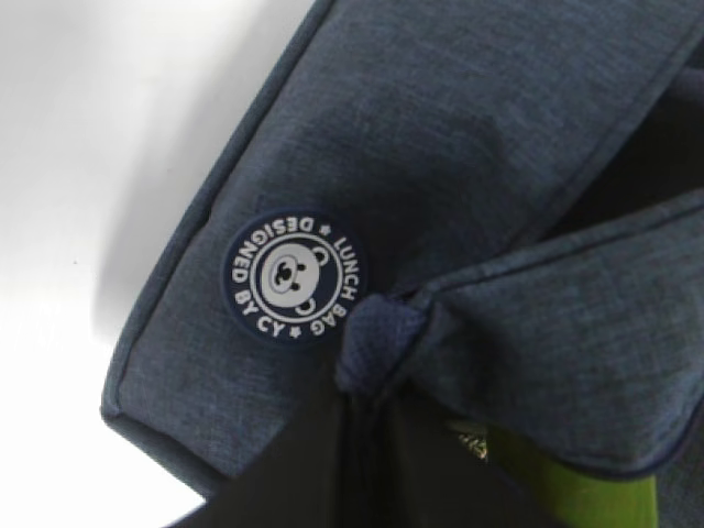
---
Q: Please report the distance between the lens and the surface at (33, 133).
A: about 190 millimeters
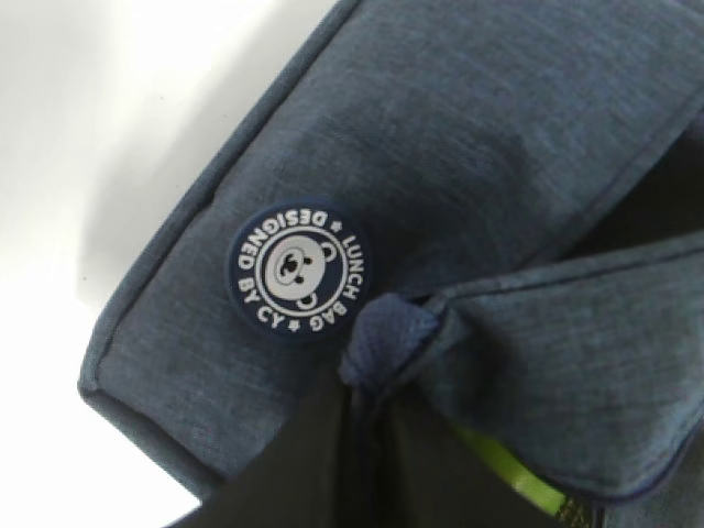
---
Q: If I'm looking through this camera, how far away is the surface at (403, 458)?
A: about 79 millimeters
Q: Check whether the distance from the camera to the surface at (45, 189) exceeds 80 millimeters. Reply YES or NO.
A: YES
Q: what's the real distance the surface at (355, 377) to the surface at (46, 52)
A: about 171 millimeters
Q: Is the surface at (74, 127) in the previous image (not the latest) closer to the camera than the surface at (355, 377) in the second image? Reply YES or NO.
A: NO
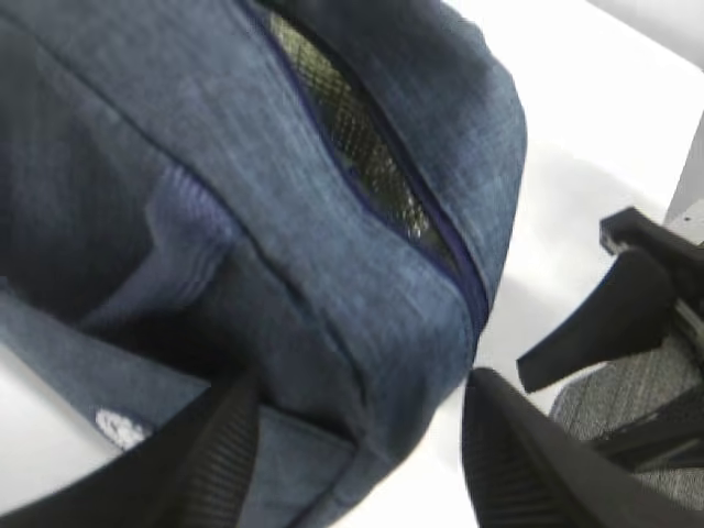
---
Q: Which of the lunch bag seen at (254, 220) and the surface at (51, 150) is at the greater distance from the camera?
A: the surface at (51, 150)
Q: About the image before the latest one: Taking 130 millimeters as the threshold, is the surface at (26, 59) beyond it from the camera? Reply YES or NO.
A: YES
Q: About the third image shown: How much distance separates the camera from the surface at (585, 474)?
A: about 76 millimeters
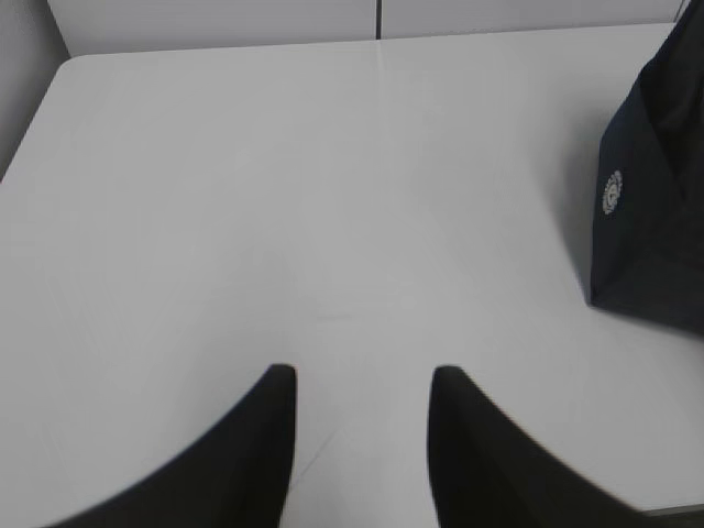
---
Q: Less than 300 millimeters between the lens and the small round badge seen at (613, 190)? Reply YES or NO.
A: NO
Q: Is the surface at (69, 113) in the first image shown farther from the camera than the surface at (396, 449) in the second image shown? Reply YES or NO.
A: YES
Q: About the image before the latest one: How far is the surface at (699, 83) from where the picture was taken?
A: about 569 millimeters
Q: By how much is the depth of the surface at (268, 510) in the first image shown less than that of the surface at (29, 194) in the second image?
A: 127 millimeters
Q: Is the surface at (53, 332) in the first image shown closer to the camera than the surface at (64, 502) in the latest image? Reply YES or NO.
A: YES
